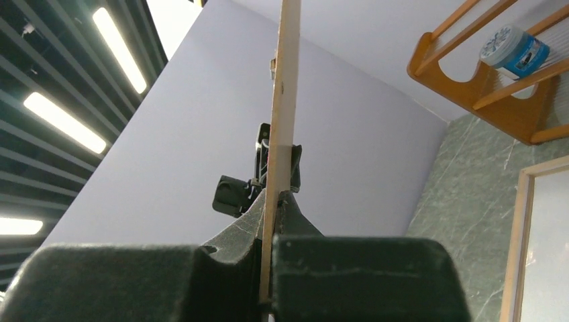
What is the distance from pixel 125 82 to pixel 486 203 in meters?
3.44

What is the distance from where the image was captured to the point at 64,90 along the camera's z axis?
264.9cm

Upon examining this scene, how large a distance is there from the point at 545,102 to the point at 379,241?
77.7 cm

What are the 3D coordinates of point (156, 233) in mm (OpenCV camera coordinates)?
(-363, 199, 785)

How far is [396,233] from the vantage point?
2.884 feet

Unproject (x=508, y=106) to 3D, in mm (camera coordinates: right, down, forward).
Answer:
(438, -105, 576)

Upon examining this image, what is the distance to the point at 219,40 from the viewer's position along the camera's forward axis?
909 mm

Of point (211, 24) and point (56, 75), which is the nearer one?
point (211, 24)

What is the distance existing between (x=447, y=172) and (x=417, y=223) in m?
0.17

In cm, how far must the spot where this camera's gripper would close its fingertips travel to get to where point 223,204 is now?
40.4

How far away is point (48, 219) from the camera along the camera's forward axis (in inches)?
116.72

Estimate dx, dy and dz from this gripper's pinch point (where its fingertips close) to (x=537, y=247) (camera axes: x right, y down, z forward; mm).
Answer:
(411, 125, 321)

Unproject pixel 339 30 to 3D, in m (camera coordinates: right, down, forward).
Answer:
(0.147, -0.378, 0.849)

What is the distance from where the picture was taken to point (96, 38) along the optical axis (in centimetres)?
269.9

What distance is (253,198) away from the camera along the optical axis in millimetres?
540

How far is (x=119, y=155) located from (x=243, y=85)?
41.0 centimetres

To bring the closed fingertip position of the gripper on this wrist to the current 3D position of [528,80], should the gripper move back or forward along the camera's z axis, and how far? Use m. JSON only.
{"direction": "forward", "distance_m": 0.310}

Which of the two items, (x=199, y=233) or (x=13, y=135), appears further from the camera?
(x=13, y=135)

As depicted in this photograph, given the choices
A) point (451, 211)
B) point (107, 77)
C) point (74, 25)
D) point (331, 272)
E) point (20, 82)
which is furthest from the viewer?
point (107, 77)

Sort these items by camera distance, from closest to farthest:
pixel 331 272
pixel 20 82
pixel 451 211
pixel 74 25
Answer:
pixel 331 272
pixel 451 211
pixel 20 82
pixel 74 25

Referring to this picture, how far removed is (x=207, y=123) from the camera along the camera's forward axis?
864 millimetres

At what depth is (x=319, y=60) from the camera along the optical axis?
947mm

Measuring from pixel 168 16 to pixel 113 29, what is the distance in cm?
79.8

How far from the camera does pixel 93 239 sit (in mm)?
761

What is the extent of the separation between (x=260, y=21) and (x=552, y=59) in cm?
76.1

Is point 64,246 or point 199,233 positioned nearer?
point 64,246

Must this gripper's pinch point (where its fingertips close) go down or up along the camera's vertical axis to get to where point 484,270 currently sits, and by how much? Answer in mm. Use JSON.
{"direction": "down", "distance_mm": 193}
